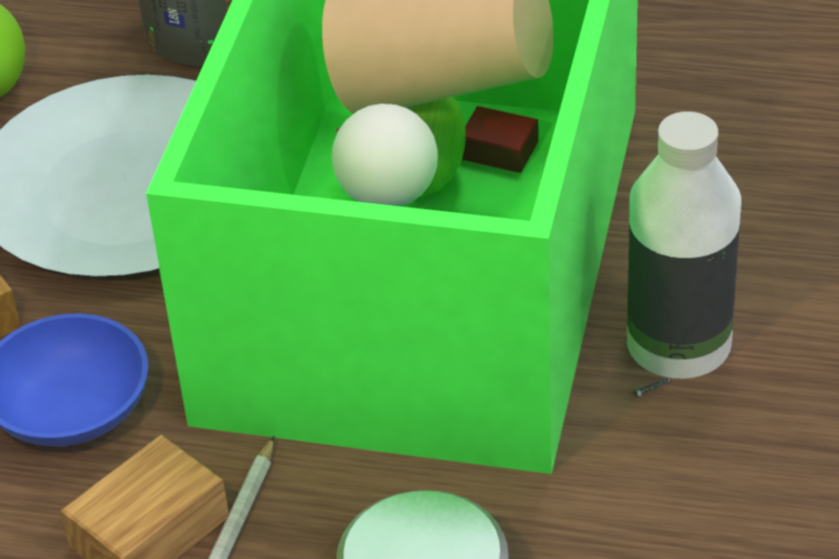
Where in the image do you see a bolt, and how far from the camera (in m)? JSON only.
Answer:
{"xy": [649, 387], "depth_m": 1.220}

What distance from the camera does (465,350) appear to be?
1132mm

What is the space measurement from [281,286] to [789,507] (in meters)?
0.29

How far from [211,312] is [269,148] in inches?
6.26

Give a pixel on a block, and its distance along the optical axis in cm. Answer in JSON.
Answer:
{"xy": [500, 139], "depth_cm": 134.5}

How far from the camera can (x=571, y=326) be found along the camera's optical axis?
1.19 meters

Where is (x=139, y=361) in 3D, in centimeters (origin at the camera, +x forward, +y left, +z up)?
(123.0, 15.3, -4.5)

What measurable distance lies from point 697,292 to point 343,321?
191 millimetres

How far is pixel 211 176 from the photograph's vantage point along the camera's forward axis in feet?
3.85

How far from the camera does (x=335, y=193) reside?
53.01 inches

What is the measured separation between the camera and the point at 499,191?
1.34 m

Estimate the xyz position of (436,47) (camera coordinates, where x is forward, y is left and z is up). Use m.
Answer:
(1.217, -0.009, 0.126)

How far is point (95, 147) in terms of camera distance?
4.549ft

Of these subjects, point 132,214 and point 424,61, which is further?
point 132,214

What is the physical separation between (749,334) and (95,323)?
363 millimetres

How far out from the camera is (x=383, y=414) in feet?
3.87

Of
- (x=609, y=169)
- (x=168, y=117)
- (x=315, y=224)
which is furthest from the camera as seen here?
(x=168, y=117)

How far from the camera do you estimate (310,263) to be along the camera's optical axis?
111.2 centimetres
